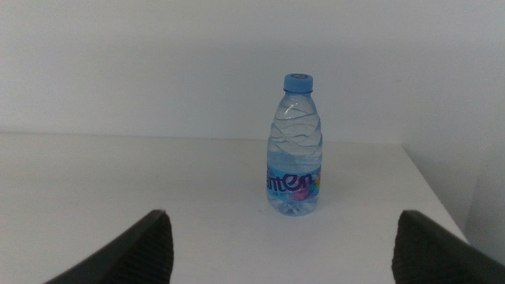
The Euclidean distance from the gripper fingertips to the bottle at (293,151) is 0.315 metres.
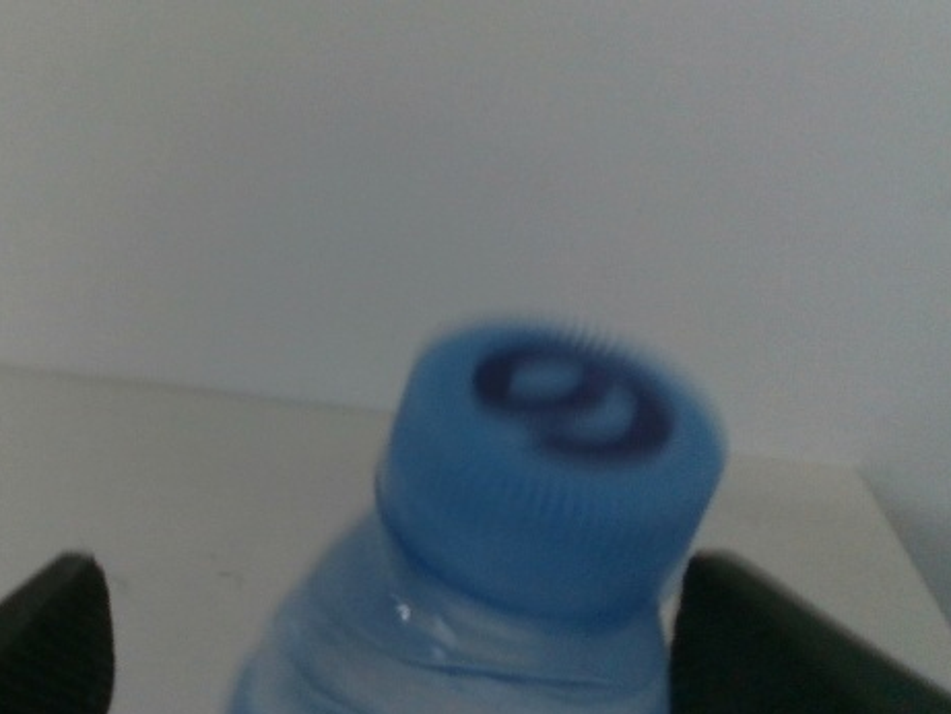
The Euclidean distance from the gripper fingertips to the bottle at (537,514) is 0.203 metres.
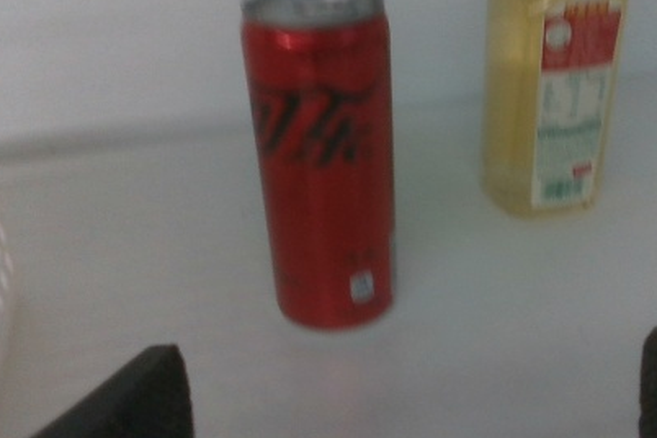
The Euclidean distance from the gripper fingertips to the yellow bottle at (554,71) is 0.283 metres.
